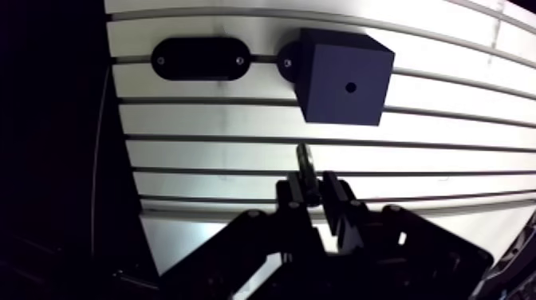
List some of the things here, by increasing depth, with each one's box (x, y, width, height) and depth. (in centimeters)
- dark blue box: [295, 29, 100, 96]; 25.2 cm
- black oval plate: [151, 38, 100, 43]; 29.5 cm

